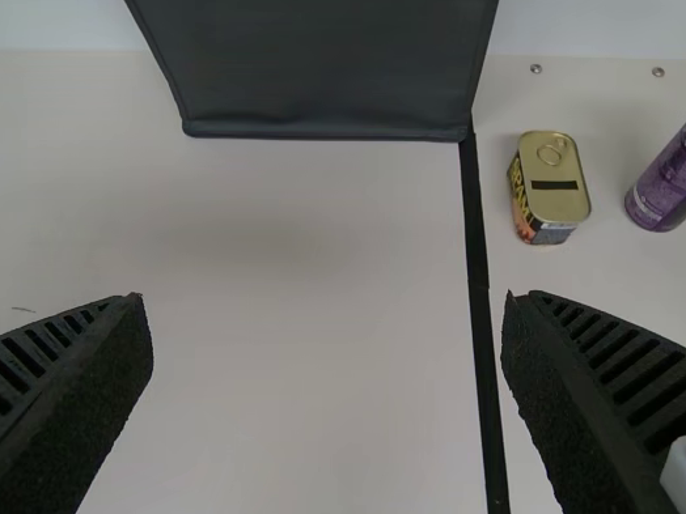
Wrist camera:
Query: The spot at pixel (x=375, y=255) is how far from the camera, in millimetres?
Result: 482 mm.
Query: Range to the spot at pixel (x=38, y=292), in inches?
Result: 18.7 in.
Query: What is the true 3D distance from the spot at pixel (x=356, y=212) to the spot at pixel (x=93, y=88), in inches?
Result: 13.1 in.
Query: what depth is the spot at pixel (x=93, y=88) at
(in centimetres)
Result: 58.3 cm.
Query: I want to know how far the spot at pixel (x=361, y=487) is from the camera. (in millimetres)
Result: 393 mm.
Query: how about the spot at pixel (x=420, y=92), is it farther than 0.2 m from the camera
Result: Yes.
